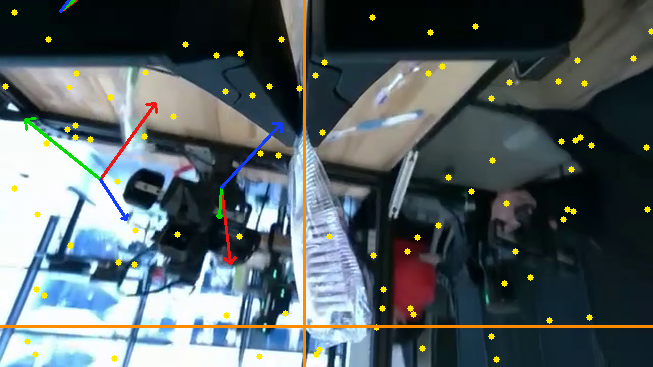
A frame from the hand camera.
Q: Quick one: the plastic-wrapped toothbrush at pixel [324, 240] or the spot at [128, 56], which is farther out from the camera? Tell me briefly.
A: The farther one is the plastic-wrapped toothbrush at pixel [324, 240].
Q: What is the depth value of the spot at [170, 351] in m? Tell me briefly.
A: Its depth is about 3.82 m.
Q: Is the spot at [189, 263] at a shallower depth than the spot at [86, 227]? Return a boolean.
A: true
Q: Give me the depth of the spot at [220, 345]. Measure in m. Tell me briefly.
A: Maybe 3.85 m.
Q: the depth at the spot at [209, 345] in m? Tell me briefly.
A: It's roughly 3.85 m from the lens.
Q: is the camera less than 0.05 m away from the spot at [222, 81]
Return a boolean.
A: false
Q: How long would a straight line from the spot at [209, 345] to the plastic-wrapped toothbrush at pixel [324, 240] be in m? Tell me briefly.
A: Somewhere around 4.40 m.
